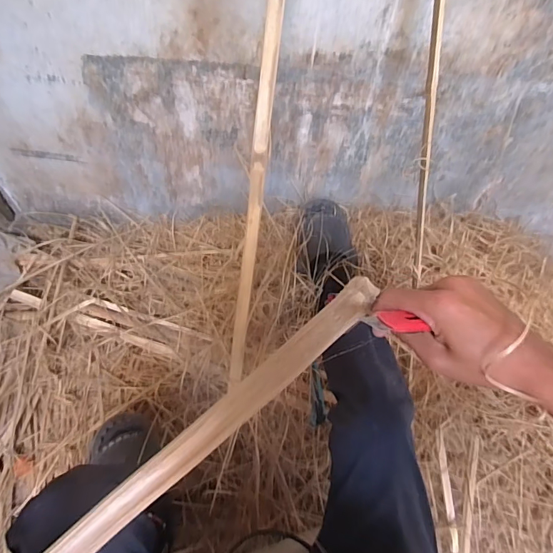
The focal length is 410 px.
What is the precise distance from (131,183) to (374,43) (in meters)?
0.637

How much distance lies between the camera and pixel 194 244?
1077mm

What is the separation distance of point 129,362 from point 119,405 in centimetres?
9.9

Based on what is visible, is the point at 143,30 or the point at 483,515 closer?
the point at 143,30

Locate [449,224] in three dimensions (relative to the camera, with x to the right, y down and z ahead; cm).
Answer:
(38.3, -11.5, 93.5)

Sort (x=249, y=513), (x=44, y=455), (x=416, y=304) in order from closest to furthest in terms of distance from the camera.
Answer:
(x=416, y=304)
(x=249, y=513)
(x=44, y=455)

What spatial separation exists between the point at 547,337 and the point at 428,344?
26.73 inches

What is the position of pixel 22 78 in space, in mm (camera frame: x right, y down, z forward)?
(-505, -391, 782)

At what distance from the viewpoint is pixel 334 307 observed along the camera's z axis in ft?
1.220

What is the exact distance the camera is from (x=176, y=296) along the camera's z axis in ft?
3.317

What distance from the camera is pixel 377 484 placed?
1.495 feet

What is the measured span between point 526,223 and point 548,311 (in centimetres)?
22.2

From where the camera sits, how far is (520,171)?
33.79 inches

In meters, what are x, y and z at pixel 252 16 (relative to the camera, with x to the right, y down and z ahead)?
(-0.041, -0.411, 0.645)

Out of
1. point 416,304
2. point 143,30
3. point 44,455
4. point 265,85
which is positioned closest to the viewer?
point 416,304

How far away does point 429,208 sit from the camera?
944mm

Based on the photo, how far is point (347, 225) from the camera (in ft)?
3.244

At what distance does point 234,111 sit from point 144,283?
0.485m

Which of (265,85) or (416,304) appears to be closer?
(416,304)

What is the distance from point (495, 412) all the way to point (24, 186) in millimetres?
1276

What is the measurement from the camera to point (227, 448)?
0.830m

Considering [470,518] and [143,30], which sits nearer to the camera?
[143,30]

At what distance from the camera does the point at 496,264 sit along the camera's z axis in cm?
86.1
